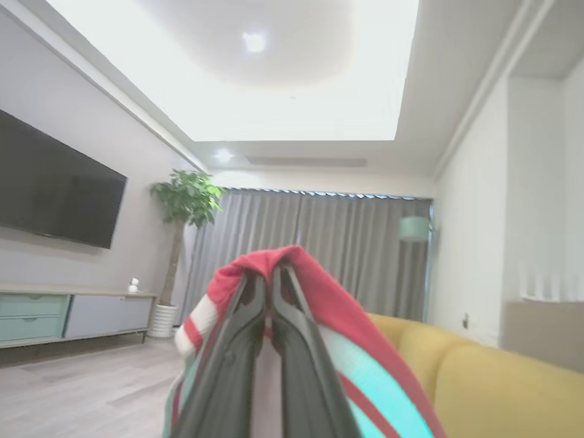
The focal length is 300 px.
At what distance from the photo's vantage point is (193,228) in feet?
13.317

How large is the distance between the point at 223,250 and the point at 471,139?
296.4 cm

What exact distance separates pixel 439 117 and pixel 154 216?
9.577ft

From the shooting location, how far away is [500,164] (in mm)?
1806

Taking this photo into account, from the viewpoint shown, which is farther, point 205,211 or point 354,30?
point 205,211

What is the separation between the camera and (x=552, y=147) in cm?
167.8

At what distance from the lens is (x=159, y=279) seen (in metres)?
3.281

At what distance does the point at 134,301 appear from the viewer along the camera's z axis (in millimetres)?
2572

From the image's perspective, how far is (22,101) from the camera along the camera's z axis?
1.924 meters

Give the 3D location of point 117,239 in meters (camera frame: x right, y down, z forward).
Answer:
(-1.665, 0.197, 2.723)

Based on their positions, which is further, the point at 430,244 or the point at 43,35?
the point at 430,244

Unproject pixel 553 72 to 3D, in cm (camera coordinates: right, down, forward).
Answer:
(141.7, -79.5, 174.1)

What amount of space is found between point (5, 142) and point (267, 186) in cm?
276.1

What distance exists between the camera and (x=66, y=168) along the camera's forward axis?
85.10 inches

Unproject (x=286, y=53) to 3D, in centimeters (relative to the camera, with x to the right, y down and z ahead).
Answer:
(-4.8, -121.8, 230.5)

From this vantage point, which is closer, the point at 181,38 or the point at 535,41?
the point at 535,41

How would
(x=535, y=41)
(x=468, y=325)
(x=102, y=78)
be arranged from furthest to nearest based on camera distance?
(x=102, y=78) → (x=468, y=325) → (x=535, y=41)

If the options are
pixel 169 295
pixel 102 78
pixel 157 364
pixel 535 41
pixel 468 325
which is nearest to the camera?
pixel 535 41

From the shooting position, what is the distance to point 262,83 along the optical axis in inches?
104.28

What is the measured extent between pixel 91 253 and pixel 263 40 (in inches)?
87.09

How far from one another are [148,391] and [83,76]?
247.8cm

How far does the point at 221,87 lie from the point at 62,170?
150.1 cm

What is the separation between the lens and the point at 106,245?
98.99 inches
